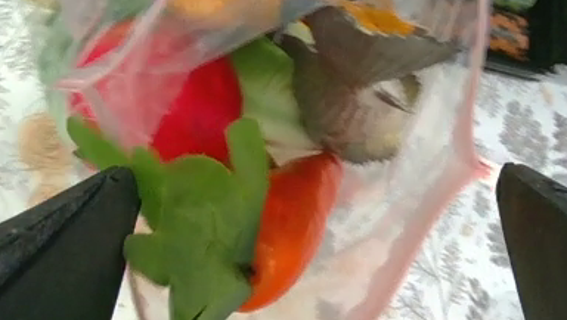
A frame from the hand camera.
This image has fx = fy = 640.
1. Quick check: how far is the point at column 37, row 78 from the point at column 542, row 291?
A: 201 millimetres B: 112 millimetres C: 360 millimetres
C
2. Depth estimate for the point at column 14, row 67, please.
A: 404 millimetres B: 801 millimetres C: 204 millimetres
A
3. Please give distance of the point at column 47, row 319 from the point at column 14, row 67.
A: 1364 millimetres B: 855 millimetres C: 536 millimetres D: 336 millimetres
D
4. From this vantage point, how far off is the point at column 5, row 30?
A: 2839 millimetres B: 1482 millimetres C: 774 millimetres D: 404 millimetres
D
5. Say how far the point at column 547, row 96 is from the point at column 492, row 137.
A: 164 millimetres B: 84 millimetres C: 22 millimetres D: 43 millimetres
B
